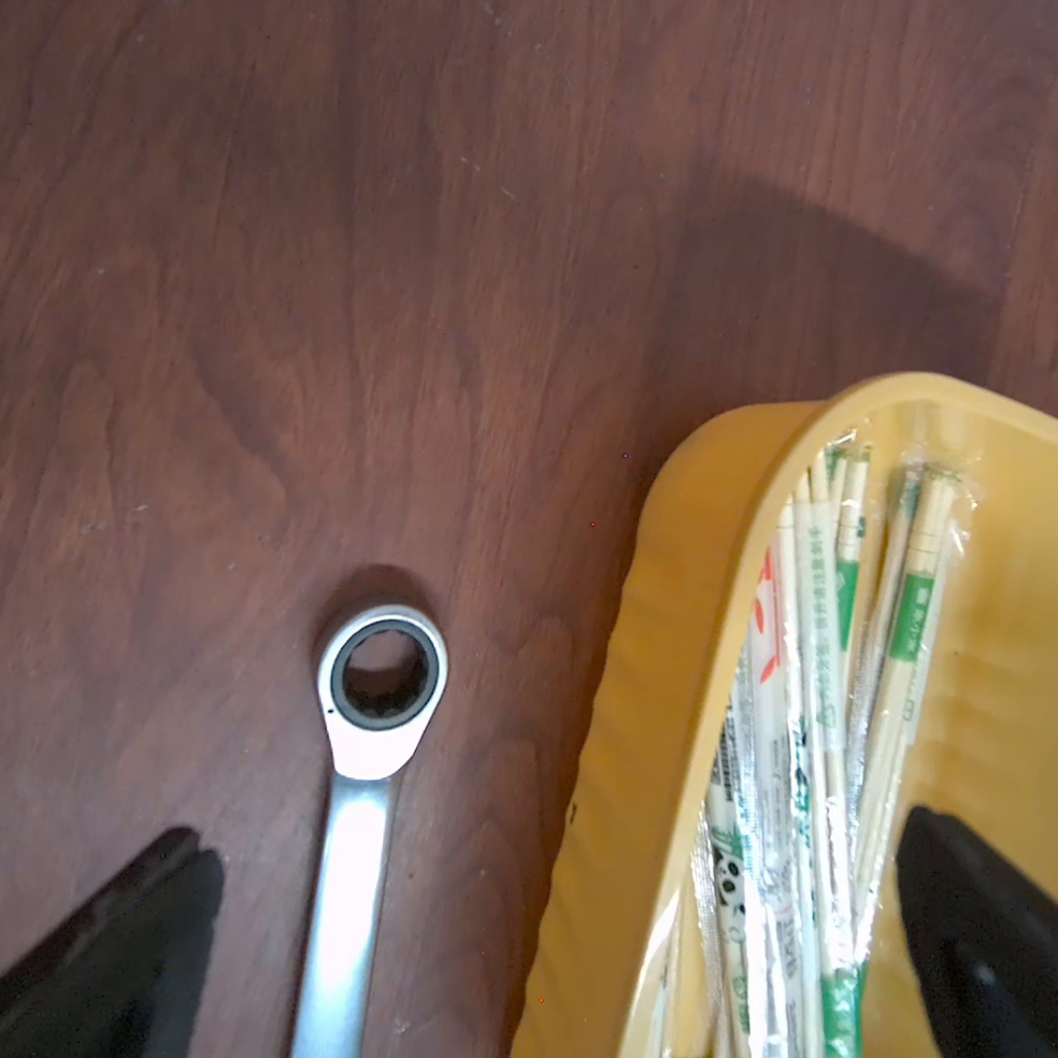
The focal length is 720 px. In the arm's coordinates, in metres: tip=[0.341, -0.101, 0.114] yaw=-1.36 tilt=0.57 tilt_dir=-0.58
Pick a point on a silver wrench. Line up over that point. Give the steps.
Silver wrench: at (371, 725)
Spot straight below the gripper: (420, 617)
Error right in the picture ≈ -0.012 m
Error up in the picture ≈ -0.023 m
Picture right, in the arm's axes = (cos(yaw), sin(yaw)) = (cos(-1.36), sin(-1.36)) = (0.209, -0.978)
Picture up, in the arm's axes = (-sin(yaw), cos(yaw)) = (0.978, 0.209)
Move = error right × picture right + error up × picture up = -0.012 × (0.209, -0.978) + (-0.023) × (0.978, 0.209) = (-0.025, 0.007) m
Target = tip + move = (0.341, -0.101) + (-0.025, 0.007) = (0.316, -0.094) m
Distance to move = √((-0.025)² + 0.007²) = 0.026 m
Lined up before the move (within 0.02 m)? 0.026 ≥ 0.02, so no
